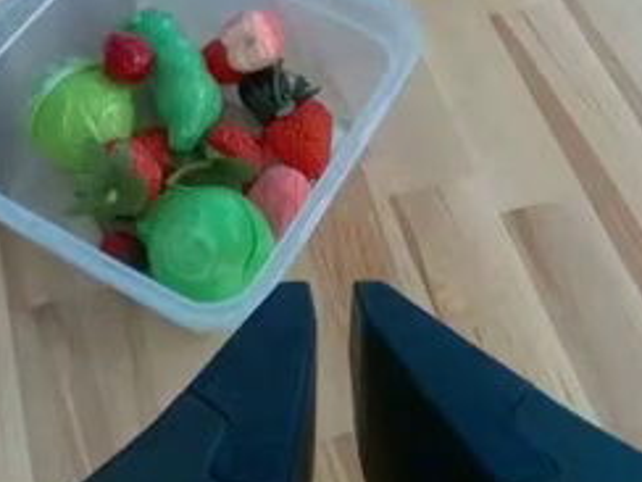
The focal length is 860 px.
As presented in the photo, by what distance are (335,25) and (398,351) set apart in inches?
13.00

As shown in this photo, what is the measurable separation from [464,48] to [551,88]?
0.162 feet

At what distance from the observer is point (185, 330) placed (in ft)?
1.21

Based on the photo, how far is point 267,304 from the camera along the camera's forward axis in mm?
99

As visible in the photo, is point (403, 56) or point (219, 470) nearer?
point (219, 470)

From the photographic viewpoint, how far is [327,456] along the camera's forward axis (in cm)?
35.3

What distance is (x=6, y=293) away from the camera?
0.37m

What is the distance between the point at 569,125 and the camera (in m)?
0.44

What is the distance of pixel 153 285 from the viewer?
32.4cm

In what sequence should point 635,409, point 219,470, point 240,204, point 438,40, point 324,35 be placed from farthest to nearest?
point 438,40 > point 324,35 > point 635,409 > point 240,204 > point 219,470

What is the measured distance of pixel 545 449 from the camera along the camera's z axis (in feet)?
0.22

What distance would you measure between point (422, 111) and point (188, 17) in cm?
13.0

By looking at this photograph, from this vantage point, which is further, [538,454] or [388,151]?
[388,151]

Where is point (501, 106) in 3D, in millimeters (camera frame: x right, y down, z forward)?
(91, -69, 443)

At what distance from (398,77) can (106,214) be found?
0.456 feet

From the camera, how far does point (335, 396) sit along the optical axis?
14.36 inches

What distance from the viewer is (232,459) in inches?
2.52

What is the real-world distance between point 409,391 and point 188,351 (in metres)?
0.29

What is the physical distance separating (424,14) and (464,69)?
0.140 ft

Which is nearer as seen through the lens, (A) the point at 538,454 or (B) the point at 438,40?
(A) the point at 538,454

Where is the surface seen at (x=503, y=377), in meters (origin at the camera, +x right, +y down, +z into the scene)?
(0.016, 0.012, 0.080)

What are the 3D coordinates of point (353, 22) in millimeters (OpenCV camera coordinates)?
(14, -100, 389)

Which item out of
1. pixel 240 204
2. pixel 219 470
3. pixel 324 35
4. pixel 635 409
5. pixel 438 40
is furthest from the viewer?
pixel 438 40
